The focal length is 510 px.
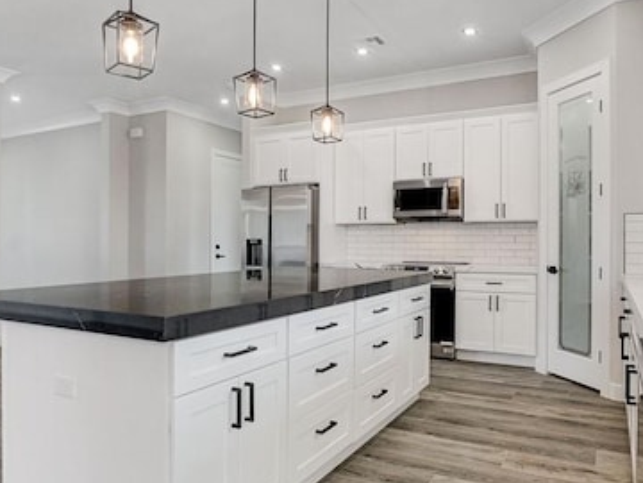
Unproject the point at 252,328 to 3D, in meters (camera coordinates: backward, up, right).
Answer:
(-1.86, -0.31, -0.24)

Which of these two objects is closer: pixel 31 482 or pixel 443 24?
pixel 31 482

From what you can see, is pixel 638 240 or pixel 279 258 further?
pixel 279 258

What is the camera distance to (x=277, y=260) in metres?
6.07

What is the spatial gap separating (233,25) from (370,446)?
3.53 m

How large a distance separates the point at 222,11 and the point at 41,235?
5.79m

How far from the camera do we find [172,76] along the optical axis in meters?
5.84

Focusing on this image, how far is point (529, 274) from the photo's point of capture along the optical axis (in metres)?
4.54

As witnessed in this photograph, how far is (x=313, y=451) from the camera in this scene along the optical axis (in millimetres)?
2261

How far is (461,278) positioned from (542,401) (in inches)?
59.1

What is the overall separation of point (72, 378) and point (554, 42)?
4.28 meters

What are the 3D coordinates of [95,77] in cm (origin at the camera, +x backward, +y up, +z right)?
(-599, 185, -254)

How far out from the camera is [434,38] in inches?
180

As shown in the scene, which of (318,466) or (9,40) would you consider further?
(9,40)

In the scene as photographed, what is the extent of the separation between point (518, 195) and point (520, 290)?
2.86 ft

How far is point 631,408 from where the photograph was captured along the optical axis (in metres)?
2.28

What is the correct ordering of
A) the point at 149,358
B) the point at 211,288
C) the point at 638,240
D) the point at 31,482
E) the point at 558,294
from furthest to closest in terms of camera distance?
the point at 558,294, the point at 638,240, the point at 211,288, the point at 31,482, the point at 149,358

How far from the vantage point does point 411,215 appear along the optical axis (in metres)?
5.15

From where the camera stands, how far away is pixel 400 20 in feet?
13.9

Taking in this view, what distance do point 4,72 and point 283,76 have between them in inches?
116

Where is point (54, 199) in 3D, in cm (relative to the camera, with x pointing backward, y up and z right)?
(-820, 65, -410)

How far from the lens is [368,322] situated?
2742mm

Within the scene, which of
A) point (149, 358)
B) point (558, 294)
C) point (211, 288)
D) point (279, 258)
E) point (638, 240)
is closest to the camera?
point (149, 358)
